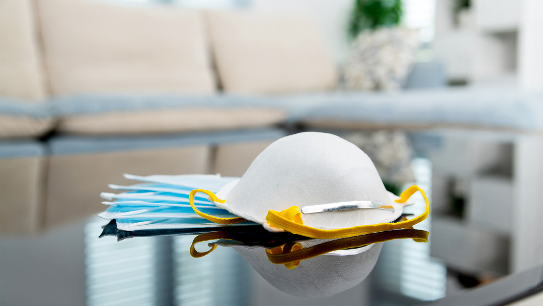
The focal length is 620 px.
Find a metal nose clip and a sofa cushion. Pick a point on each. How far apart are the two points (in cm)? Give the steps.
Metal nose clip: pixel (345, 206), depth: about 42.9 cm
Sofa cushion: pixel (164, 113), depth: about 200.5 cm
Gap in the image plane: about 43.4 cm
Depth gap = 200.5 - 42.9 = 157.6 cm
Distance = sqrt(gap in the image plane^2 + depth gap^2) = sqrt(43.4^2 + 157.6^2) = 163.5 cm
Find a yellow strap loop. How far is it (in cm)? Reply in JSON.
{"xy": [346, 232], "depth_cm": 42.1}
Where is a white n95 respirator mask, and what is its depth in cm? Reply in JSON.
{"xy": [312, 190], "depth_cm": 43.6}
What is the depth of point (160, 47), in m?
2.699
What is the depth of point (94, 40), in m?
2.508
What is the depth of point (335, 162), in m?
0.446
